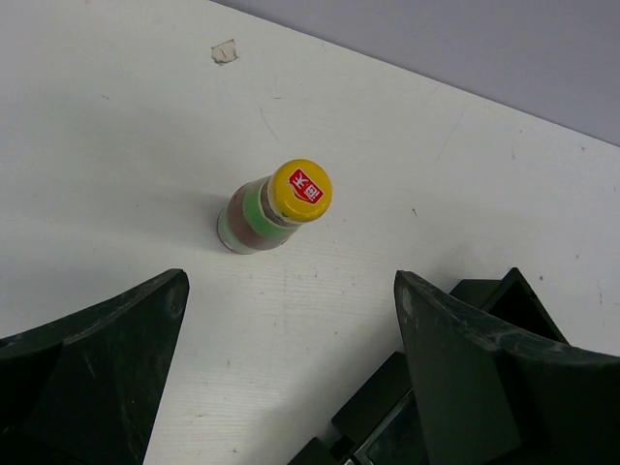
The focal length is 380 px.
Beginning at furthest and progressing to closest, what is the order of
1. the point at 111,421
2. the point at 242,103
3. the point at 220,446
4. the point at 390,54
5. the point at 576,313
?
the point at 576,313 → the point at 390,54 → the point at 242,103 → the point at 220,446 → the point at 111,421

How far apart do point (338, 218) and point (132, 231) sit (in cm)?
20.4

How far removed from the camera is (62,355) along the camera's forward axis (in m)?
0.075

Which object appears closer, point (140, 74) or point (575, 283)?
point (140, 74)

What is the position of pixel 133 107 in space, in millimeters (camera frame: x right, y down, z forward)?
(-159, -121, 353)

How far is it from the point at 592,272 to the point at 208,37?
574 millimetres

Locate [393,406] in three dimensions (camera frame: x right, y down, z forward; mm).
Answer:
(78, 145, 323)

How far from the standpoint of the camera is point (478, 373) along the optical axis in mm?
78

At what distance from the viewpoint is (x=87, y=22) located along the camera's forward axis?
1.140 ft

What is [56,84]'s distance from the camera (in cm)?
33.5

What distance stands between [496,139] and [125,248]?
17.95 inches

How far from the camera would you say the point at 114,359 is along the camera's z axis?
0.095 meters

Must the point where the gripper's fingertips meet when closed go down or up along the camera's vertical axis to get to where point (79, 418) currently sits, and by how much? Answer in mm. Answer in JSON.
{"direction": "down", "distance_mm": 23}

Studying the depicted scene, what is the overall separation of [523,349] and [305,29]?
425 mm

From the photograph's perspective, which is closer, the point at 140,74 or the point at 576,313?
the point at 140,74

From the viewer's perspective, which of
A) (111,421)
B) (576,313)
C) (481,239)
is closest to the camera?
(111,421)

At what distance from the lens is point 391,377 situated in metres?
0.374

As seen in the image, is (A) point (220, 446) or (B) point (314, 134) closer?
(A) point (220, 446)

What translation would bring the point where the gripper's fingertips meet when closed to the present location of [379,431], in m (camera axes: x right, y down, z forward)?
(0.069, 0.145, 0.164)

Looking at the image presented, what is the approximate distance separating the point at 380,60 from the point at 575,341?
0.444m

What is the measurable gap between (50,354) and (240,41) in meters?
0.392

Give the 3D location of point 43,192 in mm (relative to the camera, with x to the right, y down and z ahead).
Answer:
(-224, -38, 324)

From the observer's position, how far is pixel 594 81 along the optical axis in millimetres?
432

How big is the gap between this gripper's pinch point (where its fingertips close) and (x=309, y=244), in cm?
24.6

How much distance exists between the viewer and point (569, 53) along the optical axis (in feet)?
1.291

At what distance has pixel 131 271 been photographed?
340mm

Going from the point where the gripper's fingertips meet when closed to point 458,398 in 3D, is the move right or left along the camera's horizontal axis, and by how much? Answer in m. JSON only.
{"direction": "right", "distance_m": 0.042}
